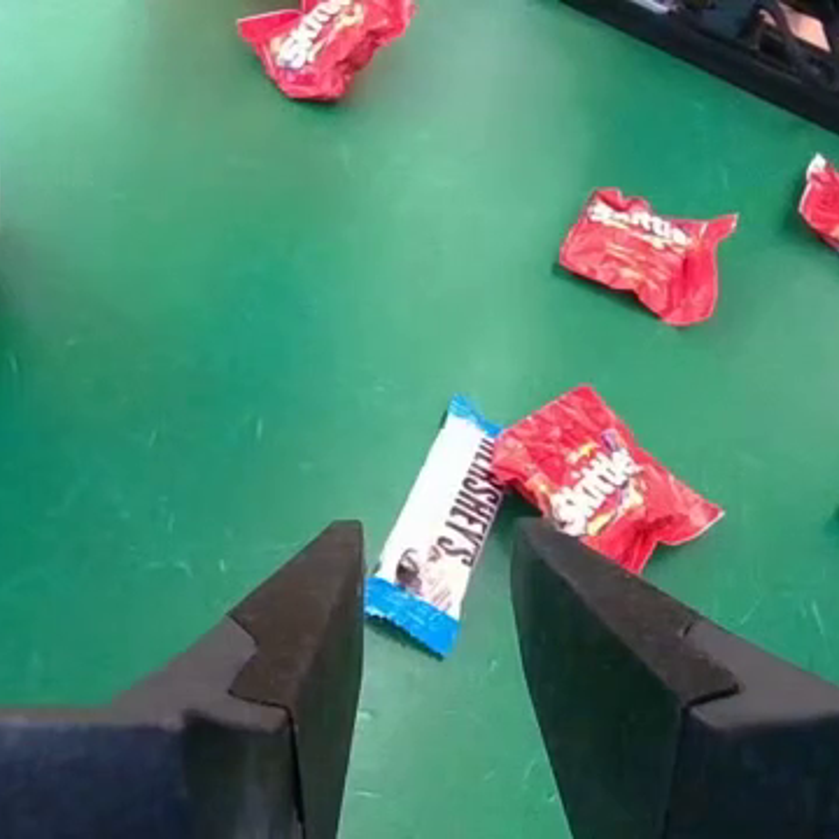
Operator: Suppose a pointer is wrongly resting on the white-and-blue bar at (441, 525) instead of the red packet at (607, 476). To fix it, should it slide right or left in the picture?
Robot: Right
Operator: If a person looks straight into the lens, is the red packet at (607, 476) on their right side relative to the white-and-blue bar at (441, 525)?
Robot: No
